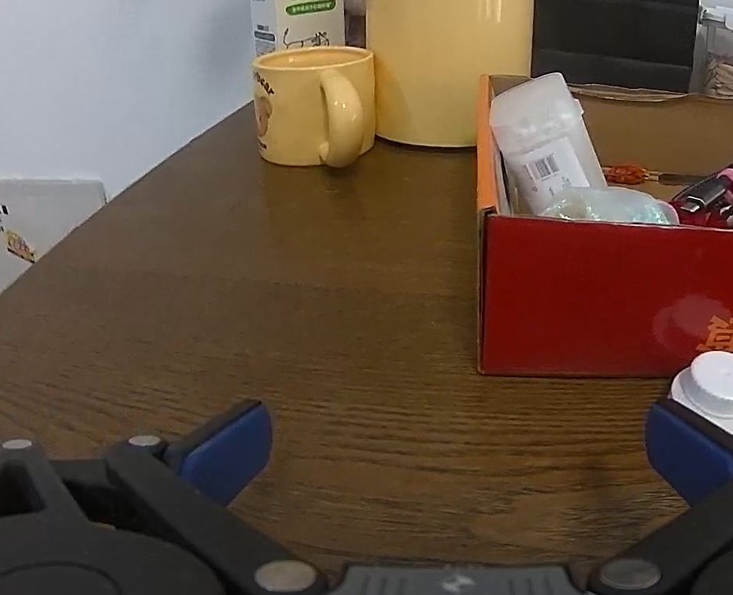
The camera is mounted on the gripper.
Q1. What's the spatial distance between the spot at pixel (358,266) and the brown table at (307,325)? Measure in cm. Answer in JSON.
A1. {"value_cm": 6}

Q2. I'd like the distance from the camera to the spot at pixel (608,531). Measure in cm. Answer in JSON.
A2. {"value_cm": 16}

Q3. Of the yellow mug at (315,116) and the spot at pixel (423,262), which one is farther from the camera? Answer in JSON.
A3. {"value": "yellow mug at (315,116)"}

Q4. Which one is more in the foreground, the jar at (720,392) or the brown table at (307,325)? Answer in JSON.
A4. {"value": "jar"}

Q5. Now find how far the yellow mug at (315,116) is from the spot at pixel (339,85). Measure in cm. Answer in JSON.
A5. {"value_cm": 4}

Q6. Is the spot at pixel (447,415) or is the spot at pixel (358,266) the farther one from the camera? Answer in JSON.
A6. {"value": "spot at pixel (358,266)"}

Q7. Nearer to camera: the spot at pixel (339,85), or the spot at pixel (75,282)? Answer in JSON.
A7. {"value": "spot at pixel (75,282)"}

